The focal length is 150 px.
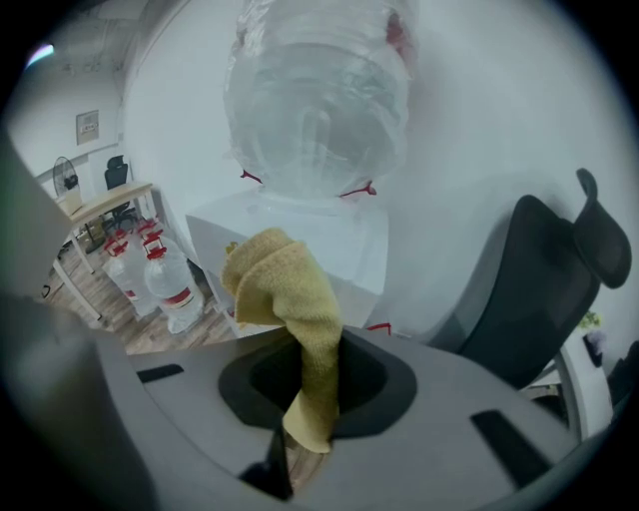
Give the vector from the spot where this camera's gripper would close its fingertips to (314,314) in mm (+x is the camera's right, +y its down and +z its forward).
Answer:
(3, -18, -25)

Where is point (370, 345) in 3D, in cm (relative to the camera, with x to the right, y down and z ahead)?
(2.7, 4.9, 7.0)

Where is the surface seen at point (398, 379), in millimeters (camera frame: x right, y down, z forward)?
(30, 49, 44)

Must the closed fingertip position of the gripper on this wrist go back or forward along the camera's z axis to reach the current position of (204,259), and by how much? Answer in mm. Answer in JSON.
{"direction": "forward", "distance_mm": 113}

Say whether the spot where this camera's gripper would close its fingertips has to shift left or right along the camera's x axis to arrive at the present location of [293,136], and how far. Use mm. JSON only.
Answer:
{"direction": "left", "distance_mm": 21}

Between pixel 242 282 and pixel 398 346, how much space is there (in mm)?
95

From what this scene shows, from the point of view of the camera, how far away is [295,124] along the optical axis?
0.385ft

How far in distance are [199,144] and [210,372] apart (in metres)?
0.791

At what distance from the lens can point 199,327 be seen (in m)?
0.715

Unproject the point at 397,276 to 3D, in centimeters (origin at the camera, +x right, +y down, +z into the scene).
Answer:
(22.8, 6.8, 41.3)

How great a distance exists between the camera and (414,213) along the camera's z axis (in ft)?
1.036

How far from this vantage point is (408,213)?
32.1cm

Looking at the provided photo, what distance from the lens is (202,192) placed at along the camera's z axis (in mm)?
560

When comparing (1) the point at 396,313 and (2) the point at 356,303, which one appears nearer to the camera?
(2) the point at 356,303

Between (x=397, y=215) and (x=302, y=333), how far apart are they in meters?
0.348

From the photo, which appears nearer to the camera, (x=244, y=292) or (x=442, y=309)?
(x=244, y=292)

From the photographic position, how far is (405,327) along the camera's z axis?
496 millimetres

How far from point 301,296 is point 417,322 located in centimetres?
57.7

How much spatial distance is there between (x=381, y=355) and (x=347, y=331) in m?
0.030

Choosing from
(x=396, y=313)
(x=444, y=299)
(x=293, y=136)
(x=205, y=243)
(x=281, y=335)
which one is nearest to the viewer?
(x=281, y=335)

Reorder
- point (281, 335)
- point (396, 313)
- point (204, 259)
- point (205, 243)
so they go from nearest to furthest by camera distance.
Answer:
point (281, 335) → point (205, 243) → point (204, 259) → point (396, 313)

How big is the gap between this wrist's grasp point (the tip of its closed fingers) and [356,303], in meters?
0.051

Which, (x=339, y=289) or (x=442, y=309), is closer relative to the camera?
(x=339, y=289)

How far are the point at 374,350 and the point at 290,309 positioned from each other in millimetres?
51

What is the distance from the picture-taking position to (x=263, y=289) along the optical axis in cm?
8.4

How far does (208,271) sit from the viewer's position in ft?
0.779

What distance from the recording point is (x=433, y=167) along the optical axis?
0.252 meters
